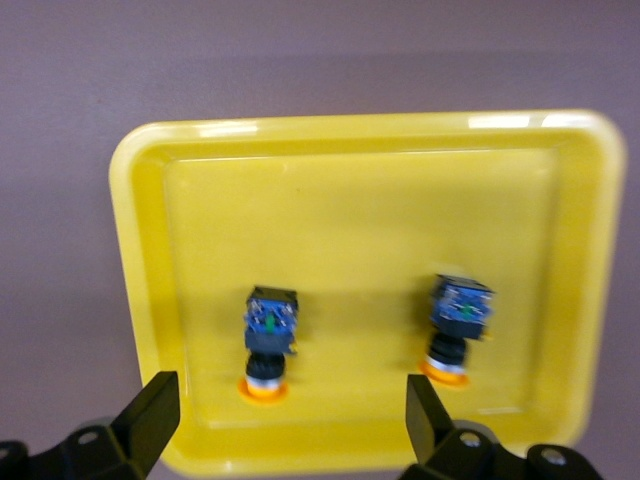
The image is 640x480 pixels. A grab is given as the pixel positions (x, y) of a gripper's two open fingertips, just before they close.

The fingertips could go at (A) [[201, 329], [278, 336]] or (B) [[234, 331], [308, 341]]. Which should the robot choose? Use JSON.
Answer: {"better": "B", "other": "finger_hits_object"}

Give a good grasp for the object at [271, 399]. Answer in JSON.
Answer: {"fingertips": [[234, 335], [309, 345]]}

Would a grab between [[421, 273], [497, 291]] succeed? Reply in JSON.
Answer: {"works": true}

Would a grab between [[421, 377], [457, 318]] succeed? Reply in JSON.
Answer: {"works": false, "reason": "finger_hits_object"}

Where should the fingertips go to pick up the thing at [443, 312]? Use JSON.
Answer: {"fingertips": [[396, 323], [488, 344]]}

